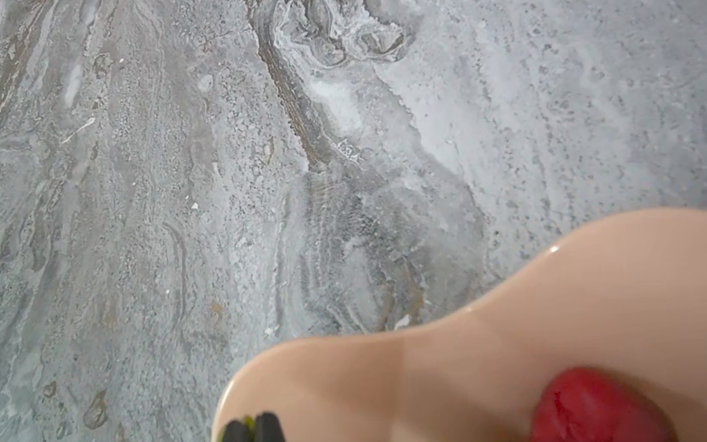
Please determine how far apart point (120, 33) and the peach-pink fruit bowl near (541, 292) are. I need it in centimeters. Round it. Don't use digits.

twenty-nine centimetres

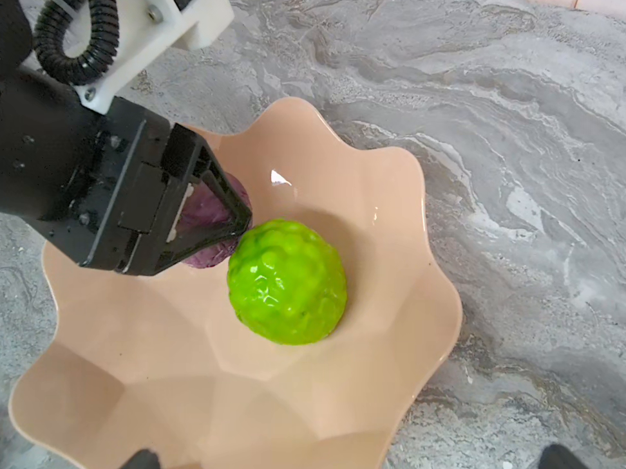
Please determine how far apart the green fruit near (288, 282) and point (385, 34) are. I need it in centimeters. Round it. Don't use digits.

twenty-nine centimetres

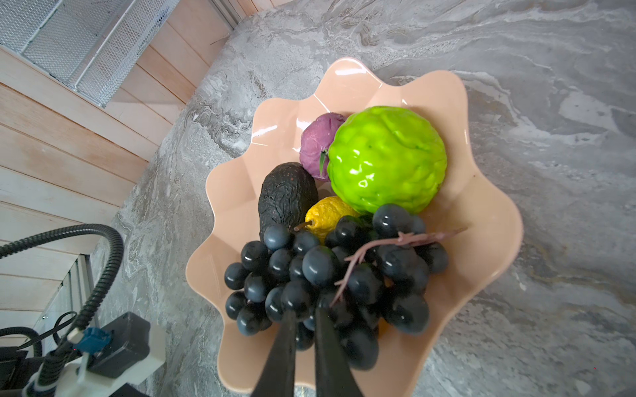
Please determine how far apart the fruit bowl near (482, 241) and point (186, 337) are. I need it in centimeters. Round it. Don't use digits.

thirty-one centimetres

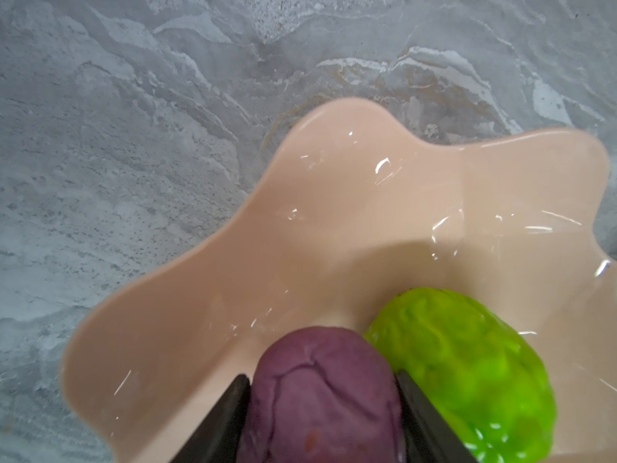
Please determine how far apart the purple fruit near (318, 421) and point (64, 302) are. I need it in centimeters. Round it. Don't use digits.

fourteen centimetres

